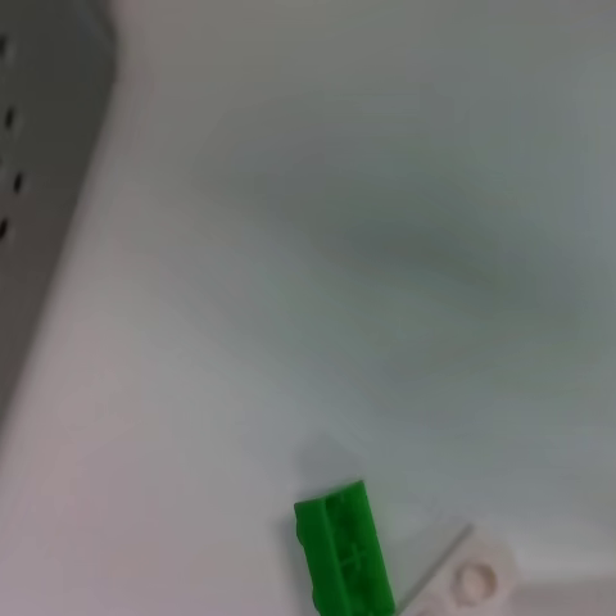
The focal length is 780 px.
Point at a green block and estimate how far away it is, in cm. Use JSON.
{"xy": [344, 551], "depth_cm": 17.9}
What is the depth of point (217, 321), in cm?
19.8
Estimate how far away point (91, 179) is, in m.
0.20
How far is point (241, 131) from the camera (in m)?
0.20
